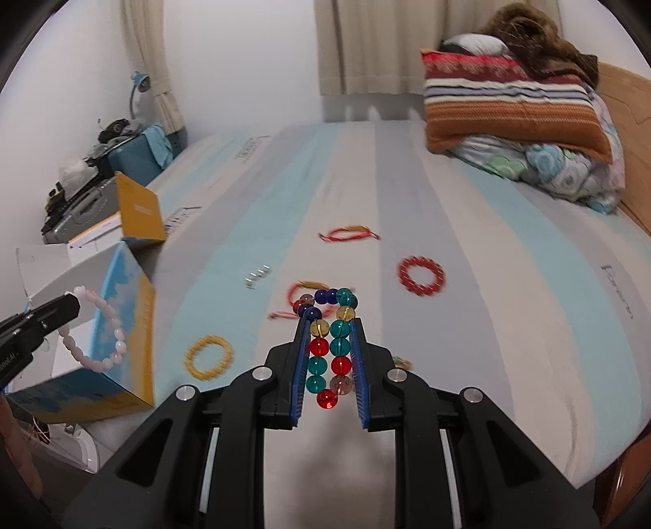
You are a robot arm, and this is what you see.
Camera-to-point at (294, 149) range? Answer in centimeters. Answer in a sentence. The picture puts the point at (294, 149) at a depth of 86.0cm.
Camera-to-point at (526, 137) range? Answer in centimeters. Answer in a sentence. The picture puts the point at (526, 137) at a depth of 50.4cm.
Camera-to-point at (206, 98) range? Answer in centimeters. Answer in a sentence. The picture puts the point at (206, 98) at a depth of 97.9cm.
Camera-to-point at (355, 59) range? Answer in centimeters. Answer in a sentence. The picture puts the point at (355, 59) at a depth of 76.9cm.
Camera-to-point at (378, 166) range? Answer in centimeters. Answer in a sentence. The picture puts the point at (378, 166) at a depth of 68.7cm.
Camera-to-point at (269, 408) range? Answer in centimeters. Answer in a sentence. The picture puts the point at (269, 408) at a depth of 6.3cm.
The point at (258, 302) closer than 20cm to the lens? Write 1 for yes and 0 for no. 0
